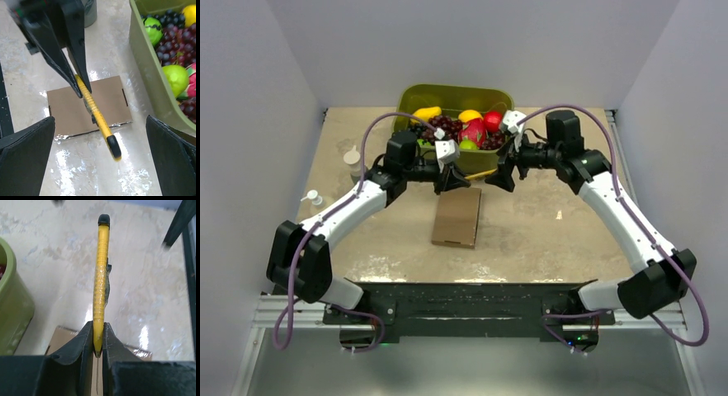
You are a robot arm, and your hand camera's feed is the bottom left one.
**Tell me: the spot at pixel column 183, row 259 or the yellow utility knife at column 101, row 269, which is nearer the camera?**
yellow utility knife at column 101, row 269

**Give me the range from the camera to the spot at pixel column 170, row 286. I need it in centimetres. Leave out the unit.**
42

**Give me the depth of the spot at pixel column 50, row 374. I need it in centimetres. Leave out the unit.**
4

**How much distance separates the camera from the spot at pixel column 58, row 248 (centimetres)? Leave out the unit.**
47

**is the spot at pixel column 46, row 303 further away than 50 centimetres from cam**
No.

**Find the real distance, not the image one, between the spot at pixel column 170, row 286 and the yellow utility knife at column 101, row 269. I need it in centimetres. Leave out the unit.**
35

